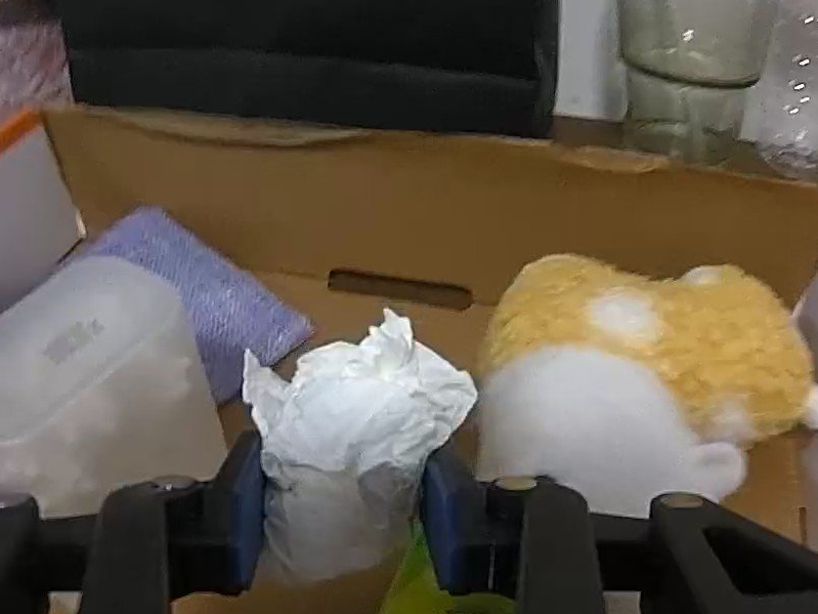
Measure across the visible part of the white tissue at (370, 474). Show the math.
Physical span ≈ 4.0 cm
Opposite edges: (353, 344), (382, 558)
Span in the image = √((382 - 353)² + (558 - 344)²) = 216 px
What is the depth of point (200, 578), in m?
0.09
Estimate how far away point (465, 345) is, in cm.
28.1
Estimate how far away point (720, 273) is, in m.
0.21
